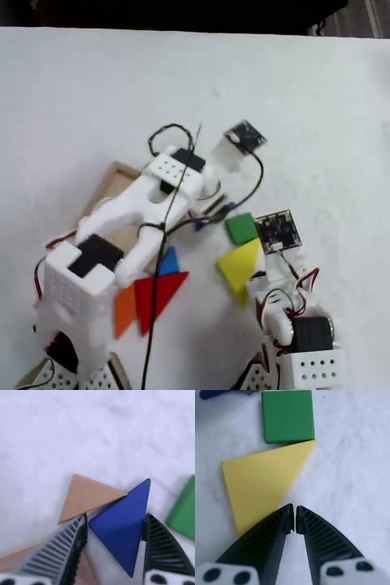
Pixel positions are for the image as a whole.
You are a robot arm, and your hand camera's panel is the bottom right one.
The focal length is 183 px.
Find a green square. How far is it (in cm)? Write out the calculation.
Position in the image: (288, 416)
Endpoints: (263, 418), (312, 414)
Size in the image = √((312 − 263)² + (418 − 414)²) = 49 px
Physical size ≈ 3.7 cm
Depth = focal length × physical size ÷ size in the image = 183 × 3.7 ÷ 49 = 13.8 cm
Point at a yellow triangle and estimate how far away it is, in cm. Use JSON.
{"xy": [261, 483], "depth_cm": 13.2}
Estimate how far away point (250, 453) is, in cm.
13.9
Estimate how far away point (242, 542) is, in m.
0.10
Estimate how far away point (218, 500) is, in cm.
13.5
